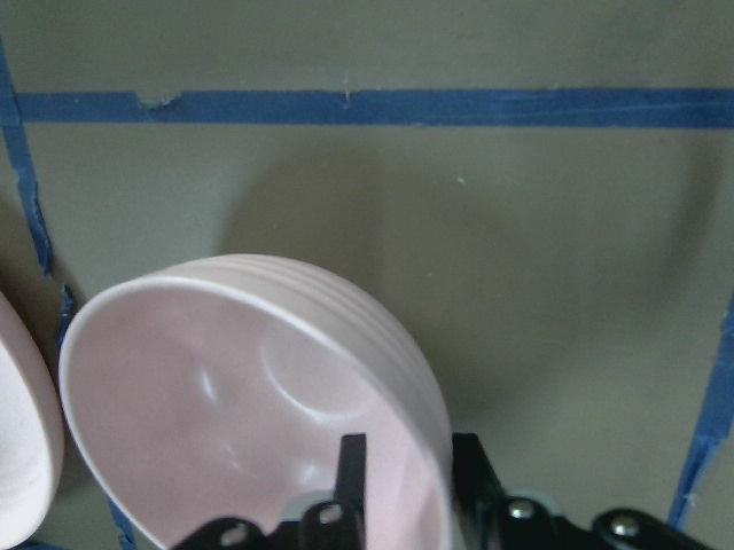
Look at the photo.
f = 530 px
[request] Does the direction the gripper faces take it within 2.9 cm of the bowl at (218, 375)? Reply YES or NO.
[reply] NO.
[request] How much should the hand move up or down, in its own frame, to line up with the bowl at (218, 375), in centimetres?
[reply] 2.1 cm up.
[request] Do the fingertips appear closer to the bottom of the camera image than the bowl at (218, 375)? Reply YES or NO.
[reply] YES.
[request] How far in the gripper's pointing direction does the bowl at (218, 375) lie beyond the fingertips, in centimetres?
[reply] 2.7 cm.
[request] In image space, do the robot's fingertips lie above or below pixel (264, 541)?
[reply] Above.
